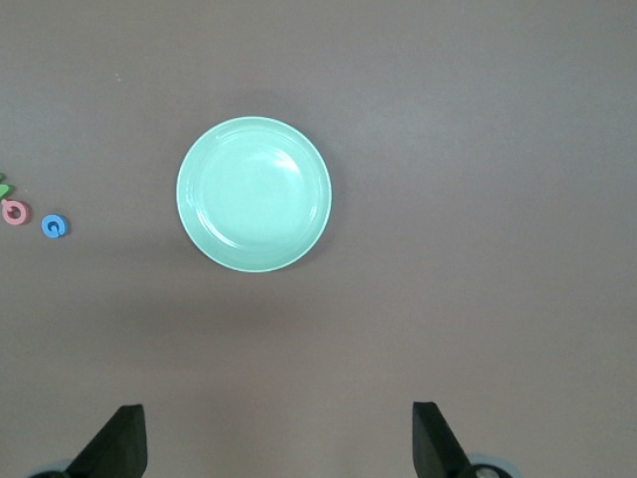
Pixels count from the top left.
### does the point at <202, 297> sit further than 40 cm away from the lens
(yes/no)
yes

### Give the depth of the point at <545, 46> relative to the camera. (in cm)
~57.6 cm

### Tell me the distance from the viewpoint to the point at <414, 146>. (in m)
~0.593 m

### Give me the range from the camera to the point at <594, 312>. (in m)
~0.624 m

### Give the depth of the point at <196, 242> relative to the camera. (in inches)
~23.0 in

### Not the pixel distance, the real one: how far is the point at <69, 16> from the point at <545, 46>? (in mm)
~605 mm

